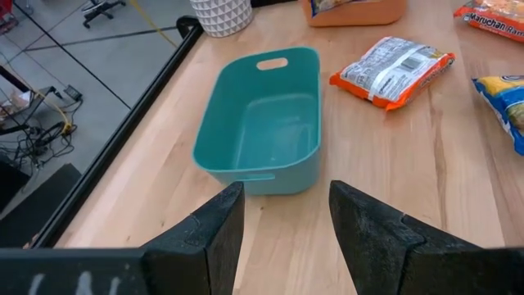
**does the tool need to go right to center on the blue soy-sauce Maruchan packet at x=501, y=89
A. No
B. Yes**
B

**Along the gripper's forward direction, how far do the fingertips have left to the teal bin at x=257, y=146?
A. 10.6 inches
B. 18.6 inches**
A

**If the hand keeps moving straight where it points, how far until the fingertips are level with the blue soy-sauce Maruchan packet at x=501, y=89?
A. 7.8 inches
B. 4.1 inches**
A

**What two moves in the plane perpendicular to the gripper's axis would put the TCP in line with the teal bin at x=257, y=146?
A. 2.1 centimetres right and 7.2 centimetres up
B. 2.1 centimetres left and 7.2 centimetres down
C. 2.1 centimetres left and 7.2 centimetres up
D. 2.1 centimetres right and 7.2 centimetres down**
B

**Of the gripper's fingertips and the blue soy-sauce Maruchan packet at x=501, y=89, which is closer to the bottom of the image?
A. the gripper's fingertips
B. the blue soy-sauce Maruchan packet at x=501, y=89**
A

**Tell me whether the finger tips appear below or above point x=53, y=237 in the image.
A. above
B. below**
A

